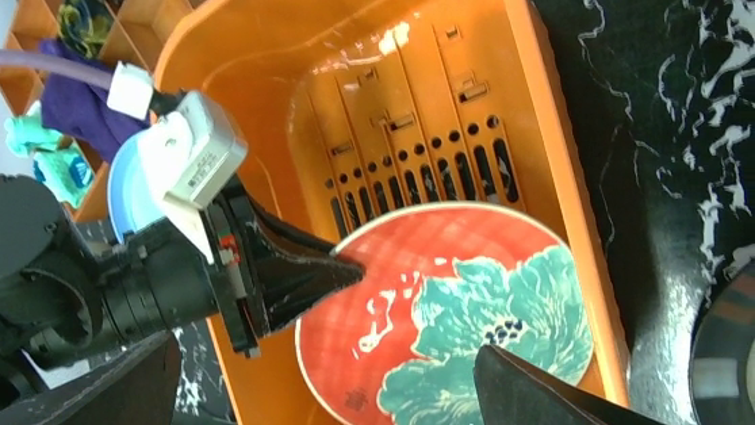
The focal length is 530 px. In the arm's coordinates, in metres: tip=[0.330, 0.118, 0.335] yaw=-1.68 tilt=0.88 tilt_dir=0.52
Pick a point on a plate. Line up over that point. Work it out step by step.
Plate: pixel (464, 276)
Where the gripper would land: (543, 248)
Gap right in the image ≈ -0.053 m
Gap up in the image ≈ -0.024 m
Image right, in the arm's axes = (cos(yaw), sin(yaw)) = (cos(-1.68), sin(-1.68)) = (-0.109, -0.994)
Image up, in the arm's axes = (-sin(yaw), cos(yaw)) = (0.994, -0.109)
Move = gap right × image right + gap up × image up = -0.053 × (-0.109, -0.994) + (-0.024) × (0.994, -0.109) = (-0.018, 0.055) m
Target = tip + move = (0.330, 0.118) + (-0.018, 0.055) = (0.312, 0.173) m
Distance to move = √((-0.018)² + 0.055²) = 0.058 m
Lined up to begin with (within 0.02 m)? 0.058 ≥ 0.02, so no
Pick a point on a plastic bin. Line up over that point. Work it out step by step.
Plastic bin: pixel (365, 69)
Where the gripper would land: (543, 248)
Gap right in the image ≈ -0.164 m
Gap up in the image ≈ 0.136 m
Image right, in the arm's axes = (cos(yaw), sin(yaw)) = (cos(-1.68), sin(-1.68)) = (-0.109, -0.994)
Image up, in the arm's axes = (-sin(yaw), cos(yaw)) = (0.994, -0.109)
Move = gap right × image right + gap up × image up = -0.164 × (-0.109, -0.994) + 0.136 × (0.994, -0.109) = (0.153, 0.148) m
Target = tip + move = (0.330, 0.118) + (0.153, 0.148) = (0.483, 0.266) m
Distance to move = √(0.153² + 0.148²) = 0.213 m
Lined up to begin with (within 0.02 m)? 0.213 ≥ 0.02, so no
